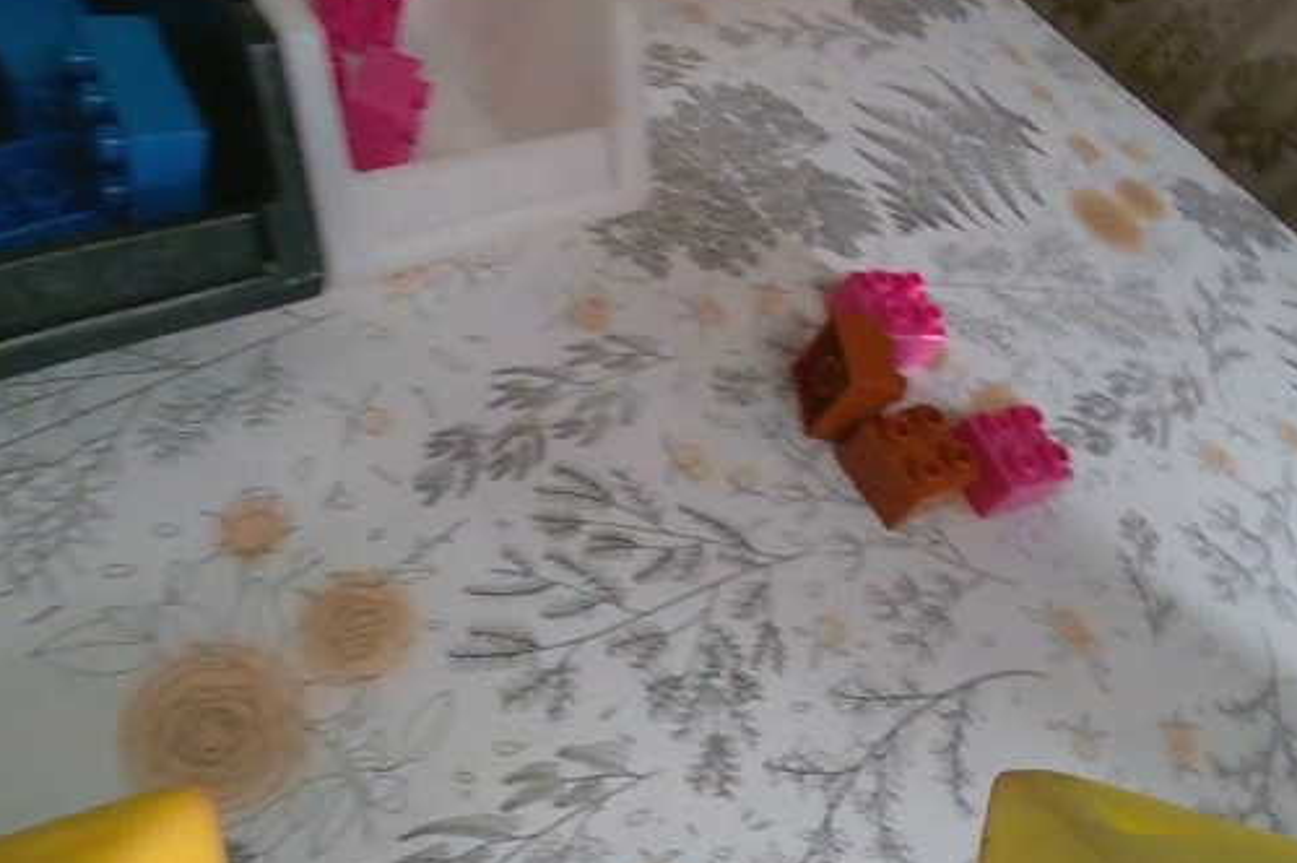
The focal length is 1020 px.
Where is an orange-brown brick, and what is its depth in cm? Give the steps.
Location: (905, 458)
Edges: (864, 493), (950, 429)
Span in the image = √((950 - 864)² + (493 - 429)²) = 107 px
True span ≈ 3.7 cm
Depth = focal length · true span / span in the image = 1020 · 3.7 / 107 = 35.3 cm
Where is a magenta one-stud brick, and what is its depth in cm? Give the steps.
Location: (890, 297)
Edges: (850, 273), (942, 345)
Span in the image = √((942 - 850)² + (345 - 273)²) = 117 px
True span ≈ 4.2 cm
Depth = focal length · true span / span in the image = 1020 · 4.2 / 117 = 36.6 cm
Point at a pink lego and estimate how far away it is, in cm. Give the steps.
Location: (1022, 461)
Edges: (999, 411), (1026, 506)
Span in the image = √((1026 - 999)² + (506 - 411)²) = 99 px
True span ≈ 3.4 cm
Depth = focal length · true span / span in the image = 1020 · 3.4 / 99 = 35.0 cm
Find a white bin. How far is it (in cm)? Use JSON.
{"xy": [518, 11], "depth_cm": 35.0}
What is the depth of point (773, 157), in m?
0.432
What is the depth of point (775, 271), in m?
0.390
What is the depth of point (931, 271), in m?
0.423
